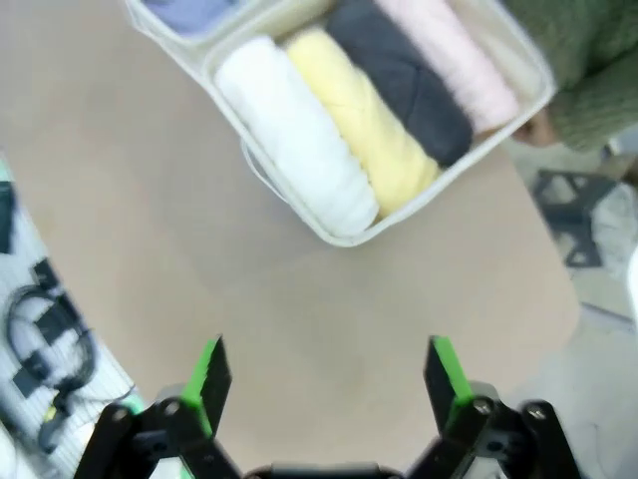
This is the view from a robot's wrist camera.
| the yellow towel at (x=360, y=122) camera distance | 34.0 centimetres |
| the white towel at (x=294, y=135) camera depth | 31.3 centimetres |
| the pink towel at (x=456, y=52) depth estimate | 32.5 centimetres |
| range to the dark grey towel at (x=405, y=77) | 33.8 centimetres |
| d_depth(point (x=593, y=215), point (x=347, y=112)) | 58.9 centimetres |
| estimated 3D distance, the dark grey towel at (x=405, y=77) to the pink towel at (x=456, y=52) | 6.6 centimetres |
